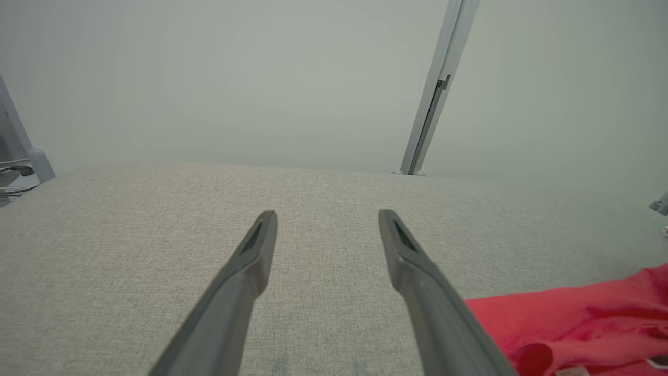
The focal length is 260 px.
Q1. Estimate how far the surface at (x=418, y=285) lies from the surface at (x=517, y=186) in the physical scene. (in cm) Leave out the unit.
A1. 47.1

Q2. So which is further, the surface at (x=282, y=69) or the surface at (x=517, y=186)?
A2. surface at (x=282, y=69)

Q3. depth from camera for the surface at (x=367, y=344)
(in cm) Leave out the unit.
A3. 17.2

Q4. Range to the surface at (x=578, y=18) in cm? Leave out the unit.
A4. 56.7

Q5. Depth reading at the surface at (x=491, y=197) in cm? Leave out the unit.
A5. 38.5

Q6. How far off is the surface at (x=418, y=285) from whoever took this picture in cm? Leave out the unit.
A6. 7.1

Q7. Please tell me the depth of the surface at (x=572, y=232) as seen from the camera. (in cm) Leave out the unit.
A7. 32.4

